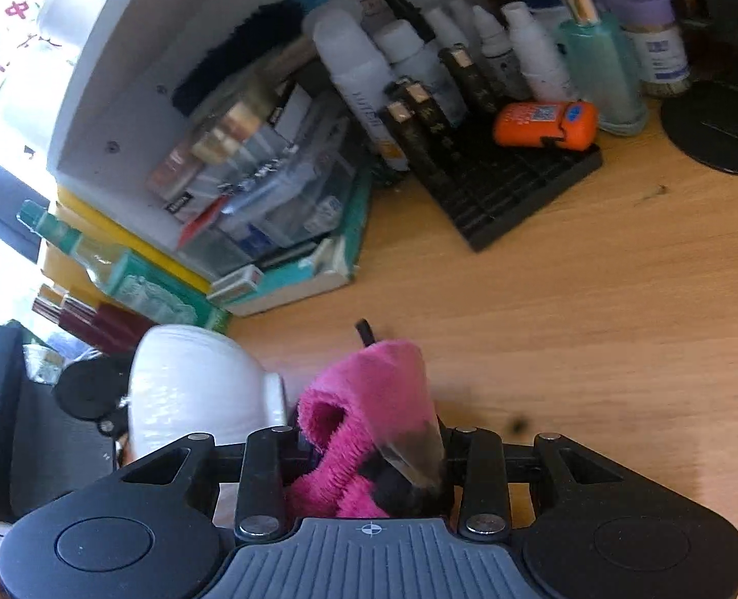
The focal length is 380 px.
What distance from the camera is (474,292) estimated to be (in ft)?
0.650

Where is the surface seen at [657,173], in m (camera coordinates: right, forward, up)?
(0.155, 0.155, 0.072)

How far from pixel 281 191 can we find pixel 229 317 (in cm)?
17.5

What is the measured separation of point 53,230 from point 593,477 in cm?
38.5

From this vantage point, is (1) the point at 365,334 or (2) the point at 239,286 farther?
(2) the point at 239,286

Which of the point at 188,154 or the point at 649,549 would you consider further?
the point at 188,154

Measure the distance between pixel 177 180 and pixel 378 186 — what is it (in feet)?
0.547

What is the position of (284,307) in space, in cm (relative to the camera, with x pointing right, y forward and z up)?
(-7.0, 31.2, -0.6)

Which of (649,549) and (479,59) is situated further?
(479,59)

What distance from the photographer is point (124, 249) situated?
0.294 m

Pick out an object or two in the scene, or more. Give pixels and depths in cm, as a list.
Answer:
- pink cloth [365, 411]: 8.4 cm
- wooden table [595, 309]: 14.9 cm
- black ridged mat [508, 181]: 20.6 cm
- orange case [544, 125]: 18.7 cm

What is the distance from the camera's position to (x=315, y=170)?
0.791ft

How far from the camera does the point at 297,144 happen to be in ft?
0.782

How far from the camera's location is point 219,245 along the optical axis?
0.300m

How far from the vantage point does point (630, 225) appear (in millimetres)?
155

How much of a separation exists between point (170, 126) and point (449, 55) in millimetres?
281

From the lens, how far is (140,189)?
0.965ft

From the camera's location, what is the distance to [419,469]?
0.266 feet
